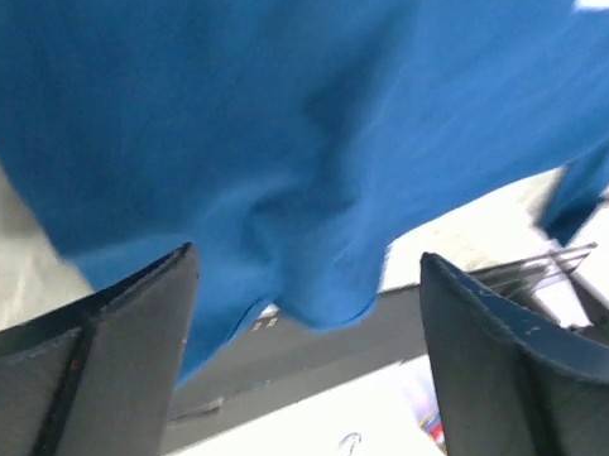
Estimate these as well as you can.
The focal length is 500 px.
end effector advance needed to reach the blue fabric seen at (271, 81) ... 51 mm
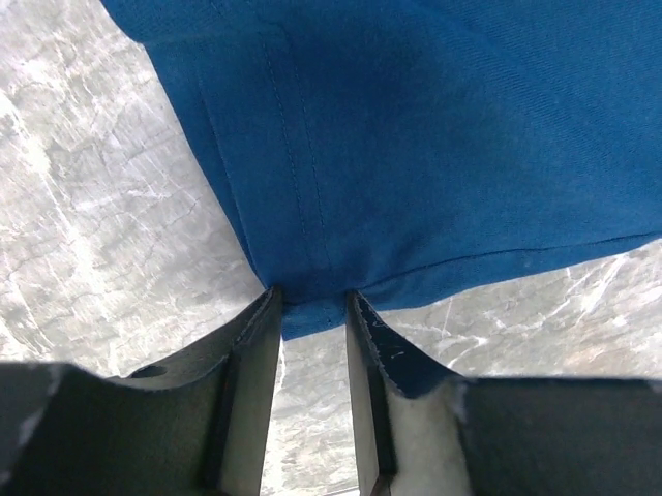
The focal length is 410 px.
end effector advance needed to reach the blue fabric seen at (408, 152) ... 19 mm
